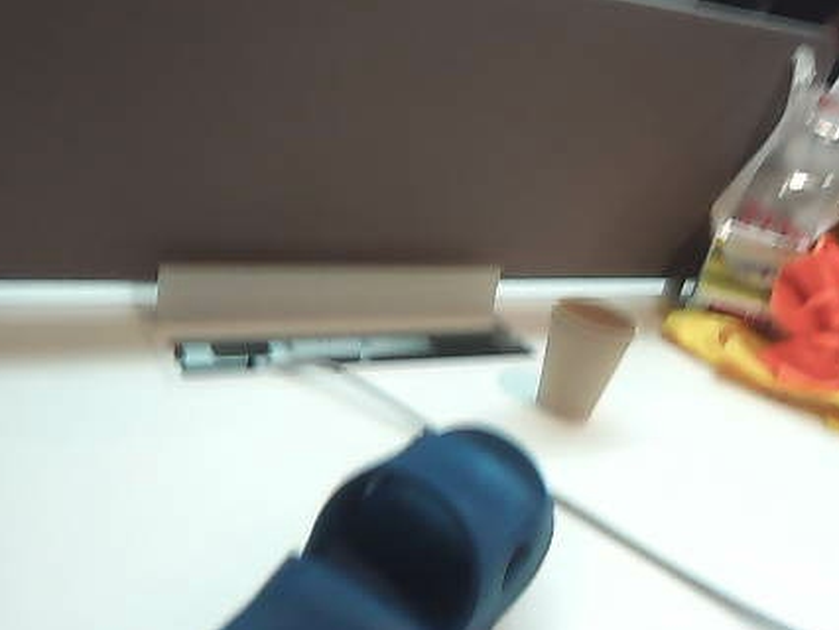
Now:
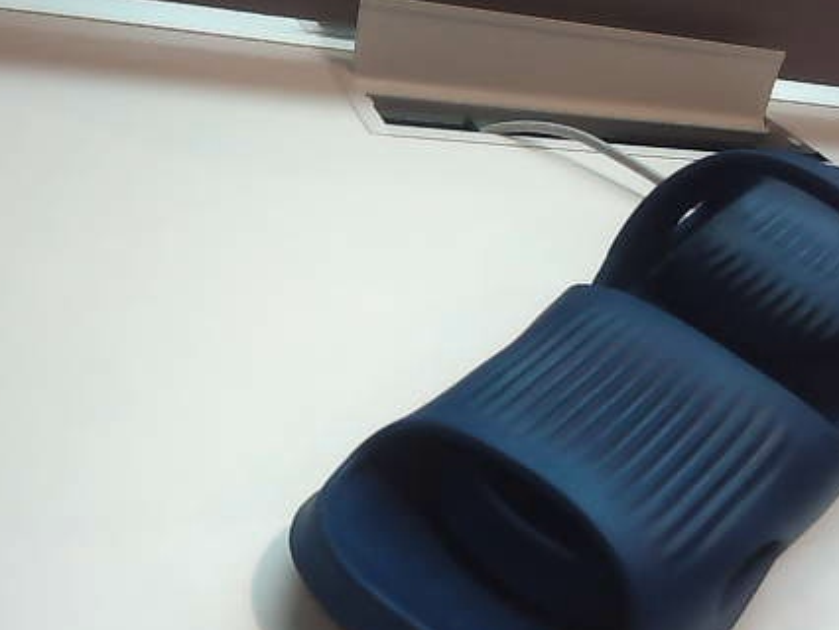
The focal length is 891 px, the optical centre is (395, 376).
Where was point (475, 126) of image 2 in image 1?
[256, 365]
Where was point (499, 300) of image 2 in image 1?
[265, 533]
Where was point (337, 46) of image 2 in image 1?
[143, 299]
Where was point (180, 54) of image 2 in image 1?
[15, 327]
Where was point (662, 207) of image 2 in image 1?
[344, 495]
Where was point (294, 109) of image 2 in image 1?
[111, 370]
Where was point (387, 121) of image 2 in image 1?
[185, 370]
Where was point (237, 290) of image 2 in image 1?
[67, 560]
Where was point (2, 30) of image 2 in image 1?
out of view
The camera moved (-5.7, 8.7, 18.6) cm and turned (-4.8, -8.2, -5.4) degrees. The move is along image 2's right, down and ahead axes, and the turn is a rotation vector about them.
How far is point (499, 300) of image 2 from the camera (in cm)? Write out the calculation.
In image 1: (265, 533)
Lens distortion: small
With the camera's turn undone = (265, 533) rotated by (4.8, 8.2, 5.4) degrees = (384, 449)
Parallax in y = 449 - 300 = 149 px
Pixels from centre = 449 - 376 = 73 px
Depth = (focal length * move down - pixels from centre * move ahead) / parallax = (891 * 8.7 - 73 * 18.6) / 149 = (7751.7 - 1357.8) / 149 = 6393.9 / 149 = 42.9 cm
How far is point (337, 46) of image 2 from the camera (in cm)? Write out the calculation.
In image 1: (143, 299)
Lens distortion: small
With the camera's turn undone = (143, 299) rotated by (4.8, 8.2, 5.4) degrees = (286, 209)
Parallax in y = 209 - 46 = 163 px
Pixels from centre = 209 - 376 = -167 px
Depth = (focal length * move down - pixels from centre * move ahead) / parallax = (891 * 8.7 - (-167) * 18.6) / 163 = (7751.7 - (-3106.2)) / 163 = 10857.9 / 163 = 66.6 cm
